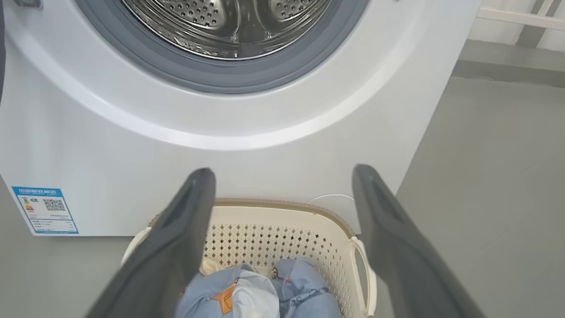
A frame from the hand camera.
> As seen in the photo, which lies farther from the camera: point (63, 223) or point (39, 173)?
Point (63, 223)
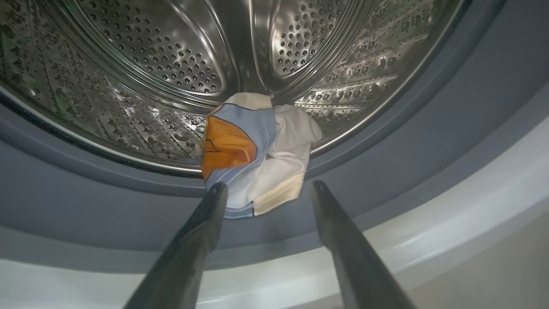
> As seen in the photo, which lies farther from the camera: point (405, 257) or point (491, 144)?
Point (405, 257)
